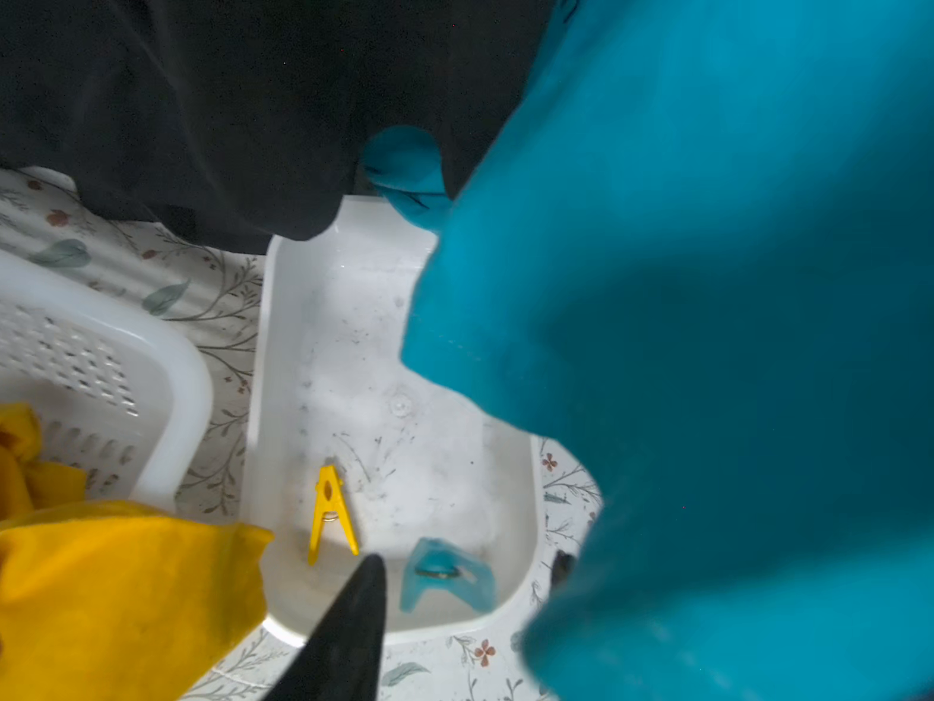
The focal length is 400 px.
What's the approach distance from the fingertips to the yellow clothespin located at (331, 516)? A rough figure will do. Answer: 13 cm.
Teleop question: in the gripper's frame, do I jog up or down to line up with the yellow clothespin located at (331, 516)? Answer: Down.
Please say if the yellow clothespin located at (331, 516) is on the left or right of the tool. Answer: Left.
